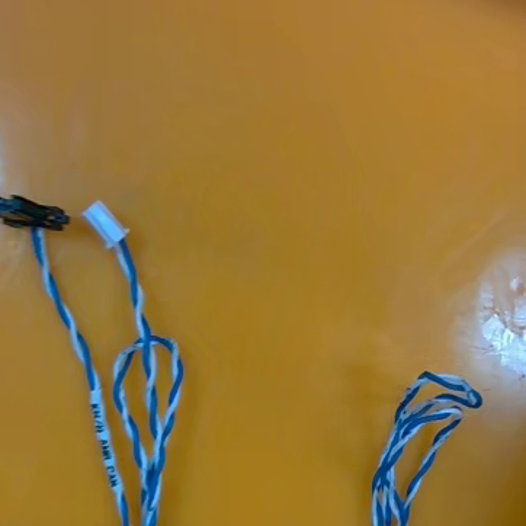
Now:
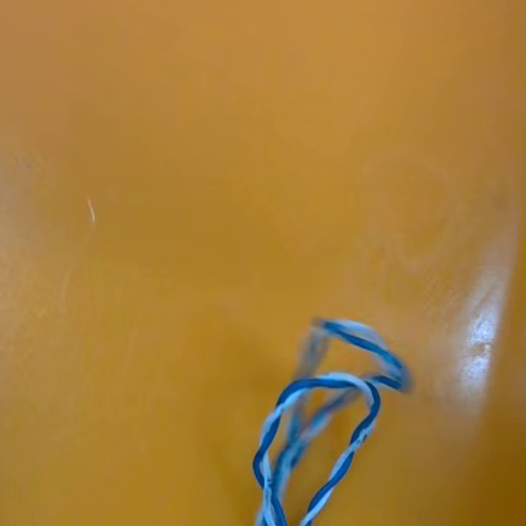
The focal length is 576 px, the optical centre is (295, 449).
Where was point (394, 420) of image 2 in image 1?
[477, 430]
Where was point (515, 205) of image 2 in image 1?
out of view
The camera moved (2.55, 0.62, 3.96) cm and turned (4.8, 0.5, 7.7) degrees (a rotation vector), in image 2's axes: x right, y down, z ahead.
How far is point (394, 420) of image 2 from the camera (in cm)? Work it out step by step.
In image 1: (477, 430)
Lens distortion: small
With the camera's turn undone = (477, 430) rotated by (-4.8, -0.5, -7.7) degrees = (470, 454)
Shift in x = 470 - 394 = 76 px
Pixels from centre = 470 - 295 = 175 px
Depth = (focal length * move right - pixels from centre * move ahead) / shift = (576 * 2.55 - 175 * 3.96) / 76 = (1468.8 - 693) / 76 = 775.8 / 76 = 10.2 cm
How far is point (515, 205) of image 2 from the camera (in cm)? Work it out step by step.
In image 1: out of view, so can't triangulate
Depth by eye ~ 9.8 cm
